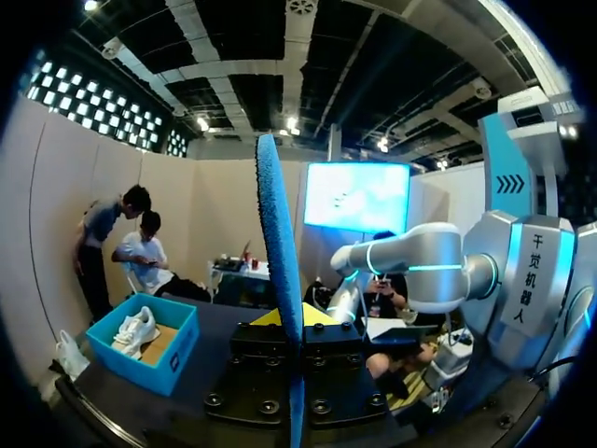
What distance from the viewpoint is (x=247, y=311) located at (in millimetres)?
958

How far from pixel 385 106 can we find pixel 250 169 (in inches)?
179.23

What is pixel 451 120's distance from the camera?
380.4cm

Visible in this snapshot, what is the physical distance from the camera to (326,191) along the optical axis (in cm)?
195.7

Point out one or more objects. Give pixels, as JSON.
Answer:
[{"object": "insole", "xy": [278, 281]}]

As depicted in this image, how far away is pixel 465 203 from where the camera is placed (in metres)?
2.086

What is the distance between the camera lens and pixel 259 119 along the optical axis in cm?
602.9

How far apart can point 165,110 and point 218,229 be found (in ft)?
19.976

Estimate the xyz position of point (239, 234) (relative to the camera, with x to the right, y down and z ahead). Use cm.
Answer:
(-71.5, 7.9, 238.1)

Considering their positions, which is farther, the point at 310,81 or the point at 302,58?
the point at 310,81

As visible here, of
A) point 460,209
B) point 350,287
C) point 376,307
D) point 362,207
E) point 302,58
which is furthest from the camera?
point 302,58

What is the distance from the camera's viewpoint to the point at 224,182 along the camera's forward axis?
2371 millimetres

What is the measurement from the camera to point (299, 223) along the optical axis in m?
2.300

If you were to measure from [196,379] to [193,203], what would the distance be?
2383 millimetres

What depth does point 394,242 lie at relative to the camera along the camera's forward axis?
41.5cm

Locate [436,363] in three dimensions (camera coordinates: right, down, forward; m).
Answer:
(1.160, 1.125, 1.036)

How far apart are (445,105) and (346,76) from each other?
2791 millimetres

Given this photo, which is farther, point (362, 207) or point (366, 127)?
point (366, 127)
